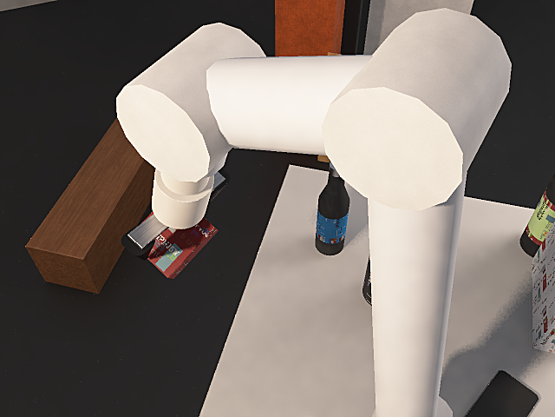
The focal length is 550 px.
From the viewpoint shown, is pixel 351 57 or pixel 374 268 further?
pixel 374 268

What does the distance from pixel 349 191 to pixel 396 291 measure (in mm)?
795

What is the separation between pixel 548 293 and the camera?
38.27 inches

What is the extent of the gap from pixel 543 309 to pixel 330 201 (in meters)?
0.423

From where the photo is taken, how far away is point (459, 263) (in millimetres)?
1117

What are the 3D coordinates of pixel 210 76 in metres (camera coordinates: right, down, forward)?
(-0.052, -0.103, 0.427)

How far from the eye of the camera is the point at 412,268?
0.436 metres

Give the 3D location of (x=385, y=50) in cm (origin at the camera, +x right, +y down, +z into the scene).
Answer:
(6.9, -10.1, 35.4)

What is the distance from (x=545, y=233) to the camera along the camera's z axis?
1068 mm

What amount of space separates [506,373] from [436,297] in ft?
1.936

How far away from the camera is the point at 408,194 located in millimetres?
360

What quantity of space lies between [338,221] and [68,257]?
4.298ft

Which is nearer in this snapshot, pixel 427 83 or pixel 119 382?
pixel 427 83

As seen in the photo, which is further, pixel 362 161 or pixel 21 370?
pixel 21 370

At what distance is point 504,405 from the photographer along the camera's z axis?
91.7cm

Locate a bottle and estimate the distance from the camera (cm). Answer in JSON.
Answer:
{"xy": [332, 215], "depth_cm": 103.6}

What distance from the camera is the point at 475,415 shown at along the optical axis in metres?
0.905

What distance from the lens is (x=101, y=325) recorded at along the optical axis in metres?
2.077
